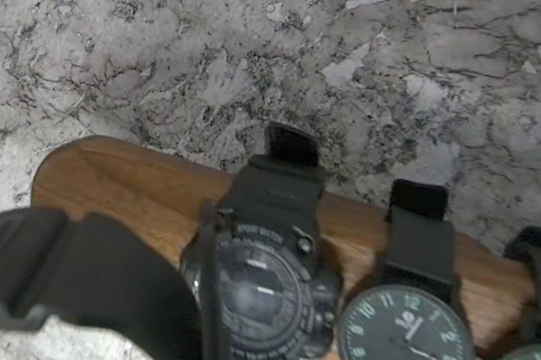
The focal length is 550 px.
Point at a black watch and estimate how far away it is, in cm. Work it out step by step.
Pixel: (277, 281)
Endpoints: (215, 262), (318, 247)
Span in pixels = sqrt((318 - 215)**2 + (262 - 247)**2) = 104 px
Actual span ~ 3.4 cm
Distance from the camera = focal length * actual span / span in pixels = 550 * 3.4 / 104 = 18.0 cm
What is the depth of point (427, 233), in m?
0.18
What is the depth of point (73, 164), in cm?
21.9
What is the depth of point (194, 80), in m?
0.30
